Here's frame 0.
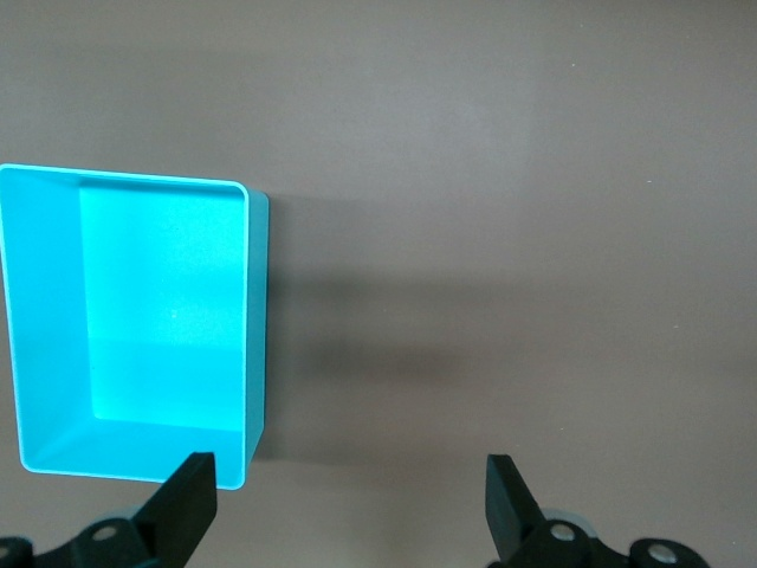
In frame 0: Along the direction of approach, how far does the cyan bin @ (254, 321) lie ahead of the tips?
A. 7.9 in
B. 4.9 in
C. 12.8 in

C

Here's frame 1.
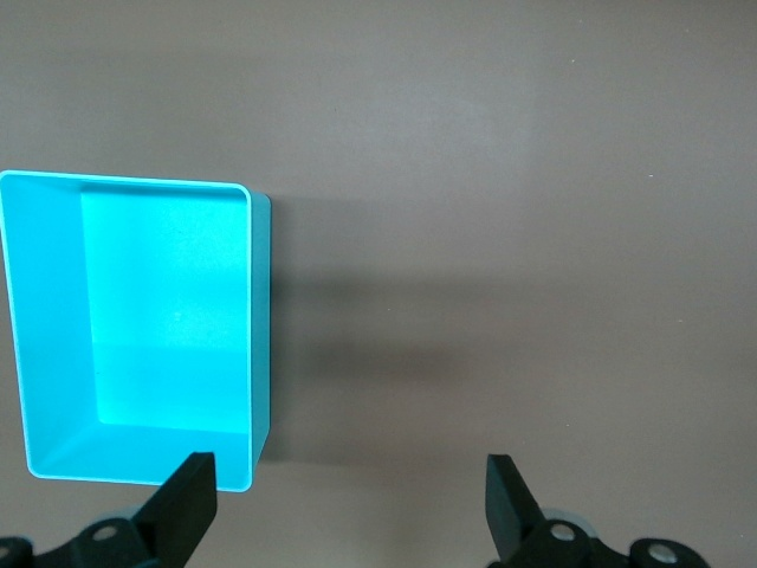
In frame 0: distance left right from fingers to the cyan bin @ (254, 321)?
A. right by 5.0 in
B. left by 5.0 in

B

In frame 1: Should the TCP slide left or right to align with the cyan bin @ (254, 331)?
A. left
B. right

A

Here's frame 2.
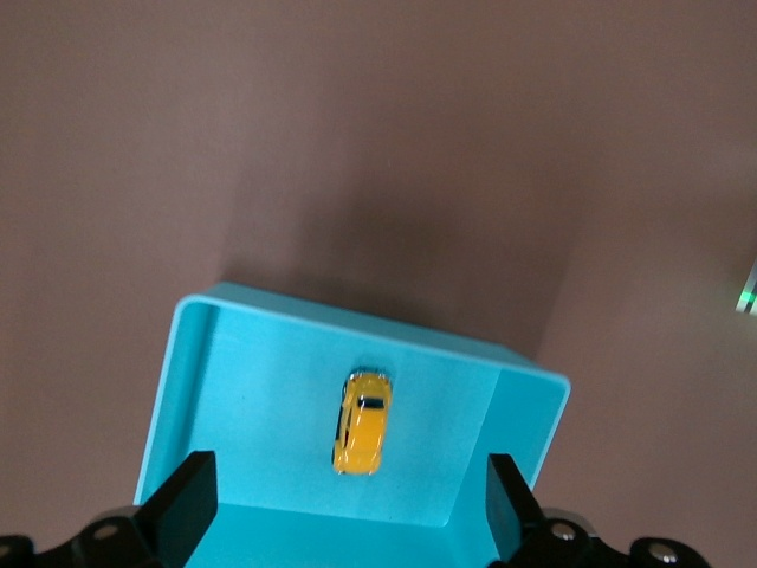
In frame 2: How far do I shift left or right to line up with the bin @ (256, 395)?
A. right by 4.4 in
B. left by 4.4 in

B

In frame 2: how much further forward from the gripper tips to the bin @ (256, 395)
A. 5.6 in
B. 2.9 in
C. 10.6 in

C

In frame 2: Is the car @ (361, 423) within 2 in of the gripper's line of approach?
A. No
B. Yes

A

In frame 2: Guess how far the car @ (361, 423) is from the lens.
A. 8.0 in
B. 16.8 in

B

